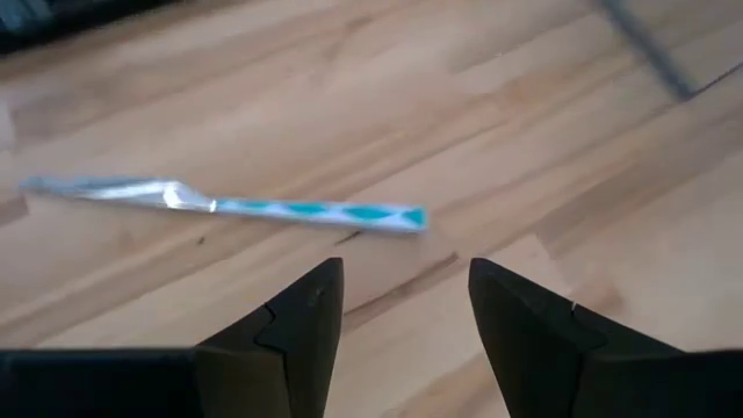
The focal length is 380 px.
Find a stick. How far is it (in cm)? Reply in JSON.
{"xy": [222, 206], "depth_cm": 21.3}
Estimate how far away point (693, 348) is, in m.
0.216
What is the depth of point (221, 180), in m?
0.218
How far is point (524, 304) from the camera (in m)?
0.075
